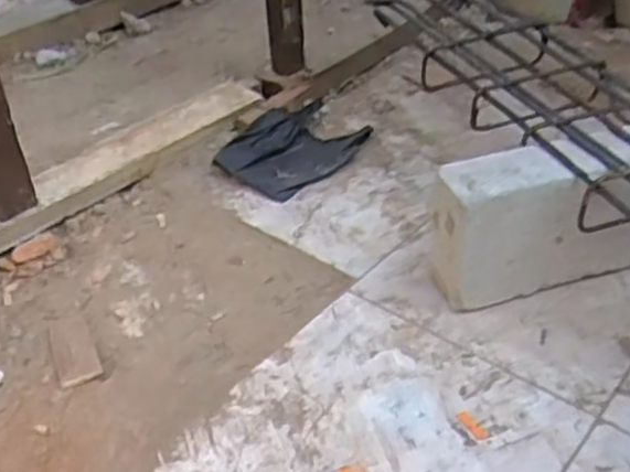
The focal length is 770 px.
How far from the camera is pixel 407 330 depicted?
1103mm

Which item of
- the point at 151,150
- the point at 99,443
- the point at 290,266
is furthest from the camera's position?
the point at 151,150

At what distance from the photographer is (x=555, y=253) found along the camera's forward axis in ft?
3.714

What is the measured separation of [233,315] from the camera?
3.734ft

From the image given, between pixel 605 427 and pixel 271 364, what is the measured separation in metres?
0.440

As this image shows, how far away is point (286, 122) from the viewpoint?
4.965 feet

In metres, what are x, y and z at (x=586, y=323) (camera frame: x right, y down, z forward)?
(0.393, 0.127, 1.105)

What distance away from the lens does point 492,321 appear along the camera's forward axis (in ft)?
3.654

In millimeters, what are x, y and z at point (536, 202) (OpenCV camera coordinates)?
(303, -46, 1045)

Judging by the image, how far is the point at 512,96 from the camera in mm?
1225

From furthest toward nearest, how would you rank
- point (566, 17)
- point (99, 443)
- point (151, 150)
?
point (566, 17)
point (151, 150)
point (99, 443)

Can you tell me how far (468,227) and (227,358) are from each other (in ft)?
1.227

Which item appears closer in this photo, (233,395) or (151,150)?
(233,395)

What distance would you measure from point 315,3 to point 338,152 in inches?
34.27

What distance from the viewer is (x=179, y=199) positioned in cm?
137.8

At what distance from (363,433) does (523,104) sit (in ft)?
1.924

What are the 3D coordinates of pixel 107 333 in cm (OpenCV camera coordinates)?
(-29.3, 13.8, 110.5)

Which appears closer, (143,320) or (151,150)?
(143,320)

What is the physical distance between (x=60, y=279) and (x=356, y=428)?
1.759 ft

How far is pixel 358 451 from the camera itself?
3.057 feet

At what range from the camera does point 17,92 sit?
1738mm

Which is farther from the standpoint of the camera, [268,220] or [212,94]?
[212,94]

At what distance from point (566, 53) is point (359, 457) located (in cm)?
86.4
